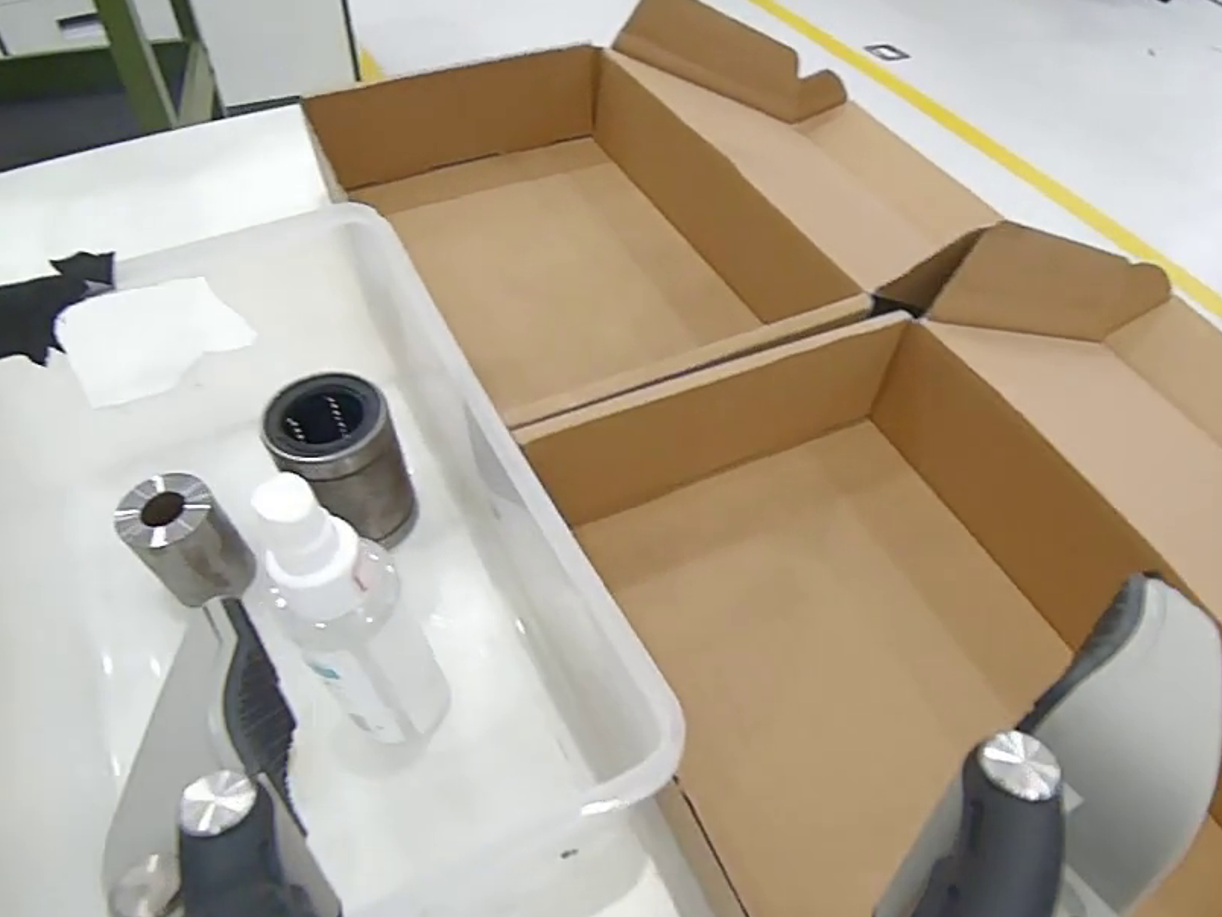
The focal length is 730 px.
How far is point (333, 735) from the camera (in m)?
0.30
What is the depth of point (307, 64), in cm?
169.5
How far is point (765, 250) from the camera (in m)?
0.42
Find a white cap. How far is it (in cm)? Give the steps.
Position in the image: (307, 545)
Edges: (256, 488), (353, 606)
Size in pixels = √((353 - 256)² + (606 - 488)²) = 153 px
Physical size ≈ 4.3 cm
Depth = focal length × physical size / size in pixels = 730 × 4.3 / 153 = 20.5 cm
